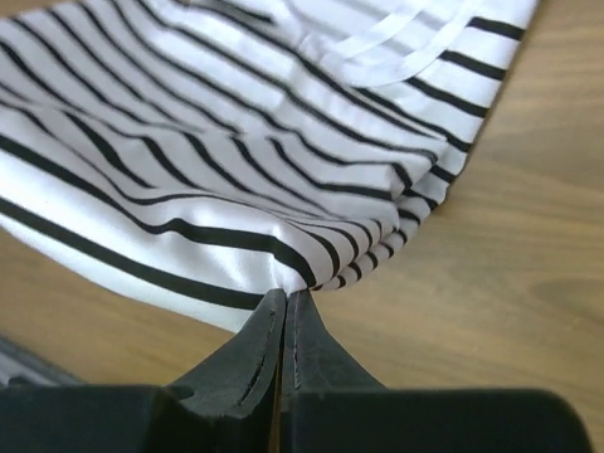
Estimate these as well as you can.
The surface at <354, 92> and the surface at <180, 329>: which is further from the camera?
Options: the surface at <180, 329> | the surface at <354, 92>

the surface at <180, 329>

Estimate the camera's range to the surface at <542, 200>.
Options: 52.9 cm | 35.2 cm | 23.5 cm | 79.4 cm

23.5 cm

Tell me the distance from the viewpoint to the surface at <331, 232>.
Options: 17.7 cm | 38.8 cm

17.7 cm

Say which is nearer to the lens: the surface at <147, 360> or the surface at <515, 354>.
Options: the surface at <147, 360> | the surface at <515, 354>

the surface at <515, 354>

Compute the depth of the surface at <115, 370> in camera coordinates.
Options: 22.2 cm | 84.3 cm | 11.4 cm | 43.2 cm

43.2 cm

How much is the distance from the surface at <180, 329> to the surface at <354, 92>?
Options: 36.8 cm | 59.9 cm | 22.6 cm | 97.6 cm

22.6 cm

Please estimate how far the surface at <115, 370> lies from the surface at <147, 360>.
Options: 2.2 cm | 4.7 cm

4.7 cm

